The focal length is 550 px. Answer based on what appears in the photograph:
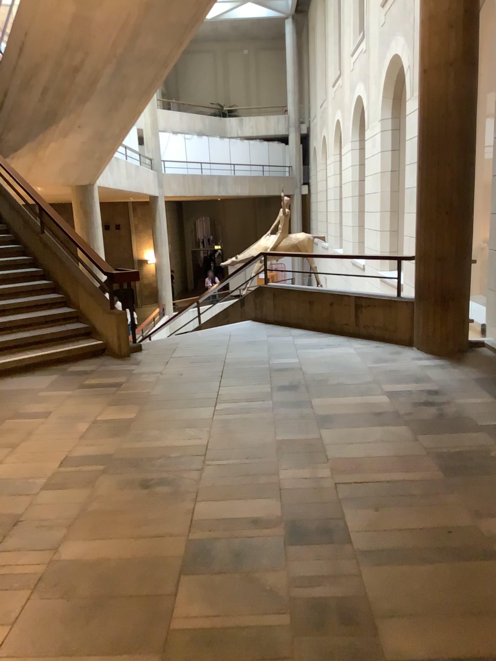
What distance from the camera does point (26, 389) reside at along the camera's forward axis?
16.1 feet

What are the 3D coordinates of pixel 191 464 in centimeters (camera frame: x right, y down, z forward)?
(-34, 86, 333)

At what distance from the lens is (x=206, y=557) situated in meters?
2.42

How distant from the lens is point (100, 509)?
2.87m

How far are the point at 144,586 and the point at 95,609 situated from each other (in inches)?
8.3

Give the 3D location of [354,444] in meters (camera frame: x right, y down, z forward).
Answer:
(0.69, 0.78, 3.52)

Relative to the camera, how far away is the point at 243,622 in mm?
2031

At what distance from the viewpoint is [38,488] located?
3113 mm

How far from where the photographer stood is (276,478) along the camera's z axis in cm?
313

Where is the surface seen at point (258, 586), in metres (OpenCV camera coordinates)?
(0.05, 1.07, 2.22)

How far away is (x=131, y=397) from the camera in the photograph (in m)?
4.66

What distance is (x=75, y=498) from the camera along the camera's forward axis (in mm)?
2984

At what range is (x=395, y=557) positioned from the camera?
2367 millimetres

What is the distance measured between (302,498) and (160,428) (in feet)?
4.57

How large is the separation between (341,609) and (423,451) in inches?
58.8

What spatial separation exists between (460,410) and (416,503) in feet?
4.58
